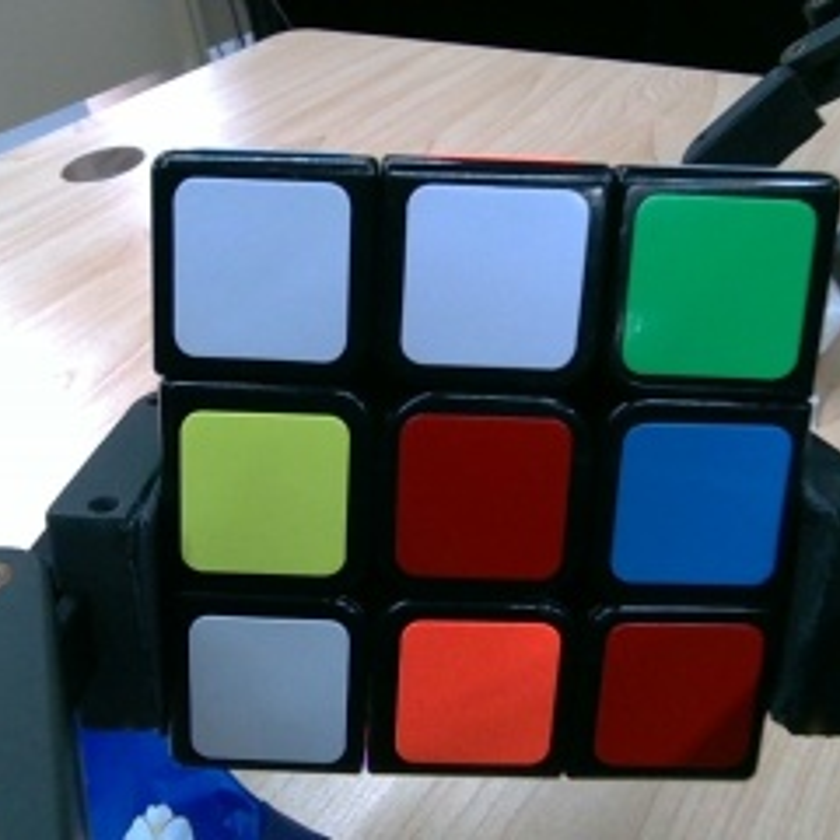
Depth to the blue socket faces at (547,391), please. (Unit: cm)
I can't find the blue socket faces in this picture.
Locate a puzzle cube with one point.
(491,463)
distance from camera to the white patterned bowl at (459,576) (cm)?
The camera can't see the white patterned bowl from here.
